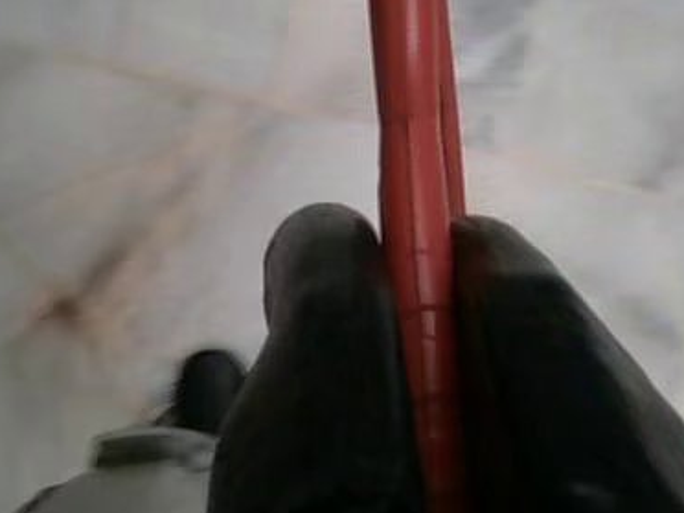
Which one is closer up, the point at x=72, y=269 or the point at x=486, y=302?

The point at x=486, y=302, it seems.

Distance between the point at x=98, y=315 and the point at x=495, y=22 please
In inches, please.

That's roughly 16.5 in.

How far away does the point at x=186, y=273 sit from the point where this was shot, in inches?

Maybe 23.8 in.

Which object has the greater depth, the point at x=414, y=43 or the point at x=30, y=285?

I'd go with the point at x=30, y=285.

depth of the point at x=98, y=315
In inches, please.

About 23.6 in.

